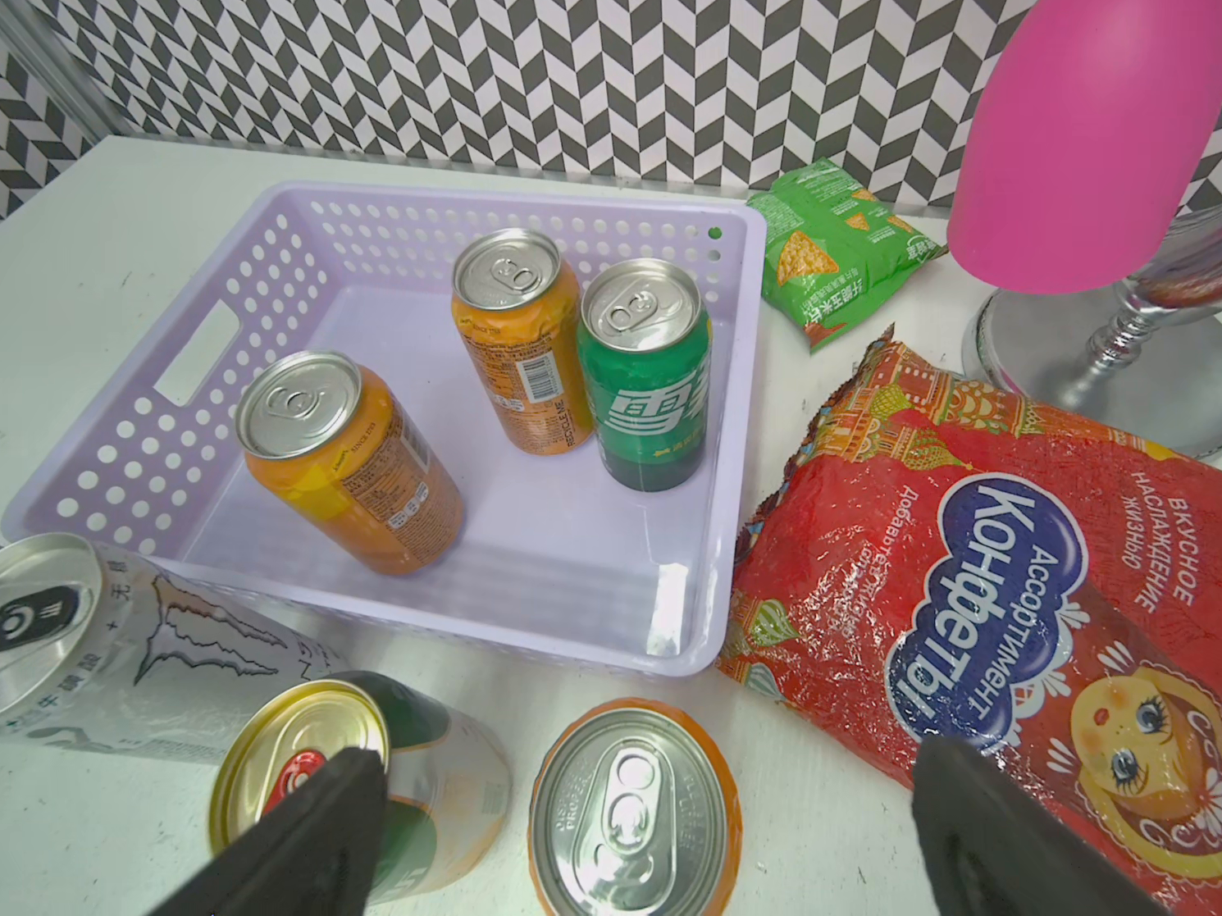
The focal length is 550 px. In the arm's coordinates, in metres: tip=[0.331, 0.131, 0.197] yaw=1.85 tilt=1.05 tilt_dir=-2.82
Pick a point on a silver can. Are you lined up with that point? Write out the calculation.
Silver can: at (73, 647)
Spot straight below the gripper: (639, 794)
Gap right in the picture: about -0.163 m
Gap up in the picture: about 0.031 m
Picture right, in the arm's axes = (cos(yaw), sin(yaw)) = (cos(1.85), sin(1.85)) = (-0.276, 0.961)
Picture up, in the arm's axes = (-sin(yaw), cos(yaw)) = (-0.961, -0.276)
Move = gap right * picture right + gap up * picture up = -0.163 * (-0.276, 0.961) + 0.031 * (-0.961, -0.276) = (0.015, -0.165) m
Goal = tip + move = (0.331, 0.131) + (0.015, -0.165) = (0.346, -0.034) m
Distance to move = sqrt(0.015^2 + (-0.165)^2) = 0.166 m
Lined up (within 0.02 m)? 0.166 >= 0.02, so no
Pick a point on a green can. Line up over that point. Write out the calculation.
Green can: at (641, 312)
Spot straight below the gripper: (639, 794)
Gap right in the picture: about 0.003 m
Gap up in the picture: about 0.172 m
Picture right, in the arm's axes = (cos(yaw), sin(yaw)) = (cos(1.85), sin(1.85)) = (-0.276, 0.961)
Picture up, in the arm's axes = (-sin(yaw), cos(yaw)) = (-0.961, -0.276)
Move = gap right * picture right + gap up * picture up = 0.003 * (-0.276, 0.961) + 0.172 * (-0.961, -0.276) = (-0.166, -0.045) m
Goal = tip + move = (0.331, 0.131) + (-0.166, -0.045) = (0.165, 0.086) m
Distance to move = sqrt((-0.166)^2 + (-0.045)^2) = 0.172 m
Lined up before the move (within 0.02 m)? 0.172 >= 0.02, so no
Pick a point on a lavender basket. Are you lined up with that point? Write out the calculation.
Lavender basket: at (586, 569)
Spot straight below the gripper: (639, 794)
Gap right in the picture: about -0.033 m
Gap up in the picture: about 0.107 m
Picture right, in the arm's axes = (cos(yaw), sin(yaw)) = (cos(1.85), sin(1.85)) = (-0.276, 0.961)
Picture up, in the arm's axes = (-sin(yaw), cos(yaw)) = (-0.961, -0.276)
Move = gap right * picture right + gap up * picture up = -0.033 * (-0.276, 0.961) + 0.107 * (-0.961, -0.276) = (-0.094, -0.061) m
Goal = tip + move = (0.331, 0.131) + (-0.094, -0.061) = (0.237, 0.070) m
Distance to move = sqrt((-0.094)^2 + (-0.061)^2) = 0.112 m
Lined up (within 0.02 m)? 0.112 >= 0.02, so no
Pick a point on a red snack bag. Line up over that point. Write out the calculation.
Red snack bag: at (1002, 579)
Spot straight below the gripper: (639, 794)
Gap right in the picture: about 0.159 m
Gap up in the picture: about 0.082 m
Picture right, in the arm's axes = (cos(yaw), sin(yaw)) = (cos(1.85), sin(1.85)) = (-0.276, 0.961)
Picture up, in the arm's axes = (-sin(yaw), cos(yaw)) = (-0.961, -0.276)
Move = gap right * picture right + gap up * picture up = 0.159 * (-0.276, 0.961) + 0.082 * (-0.961, -0.276) = (-0.123, 0.130) m
Goal = tip + move = (0.331, 0.131) + (-0.123, 0.130) = (0.208, 0.261) m
Distance to move = sqrt((-0.123)^2 + 0.130^2) = 0.179 m
Lined up before the move (within 0.02 m)? 0.179 >= 0.02, so no
